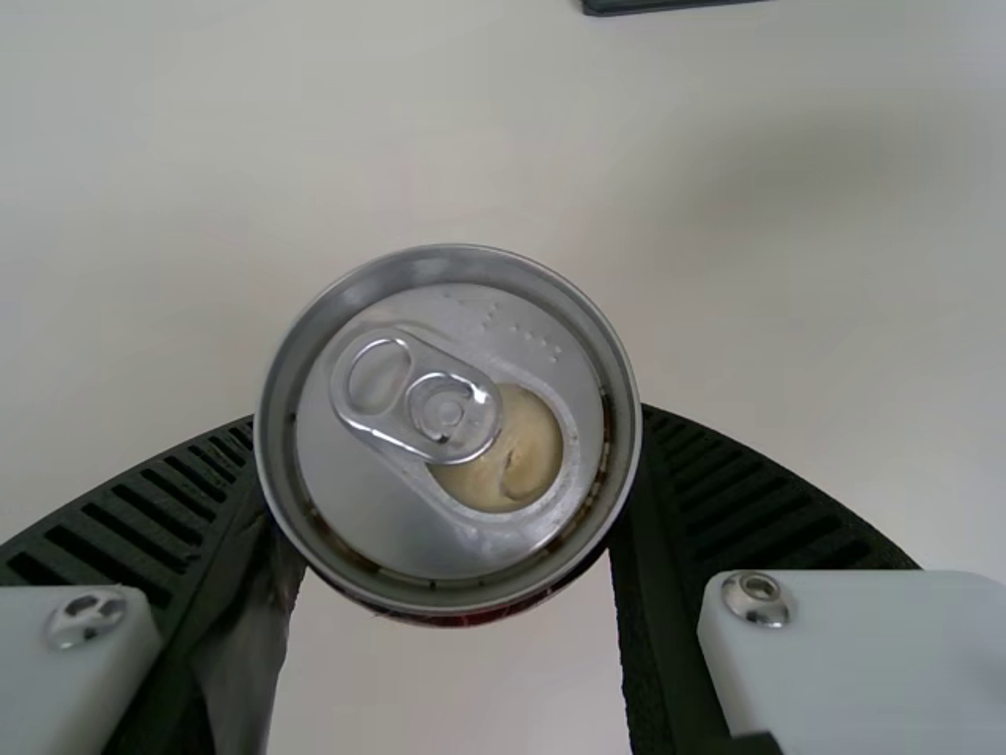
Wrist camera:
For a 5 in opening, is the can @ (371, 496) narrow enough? Yes.
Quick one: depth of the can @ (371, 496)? The camera is 99 mm from the can @ (371, 496).
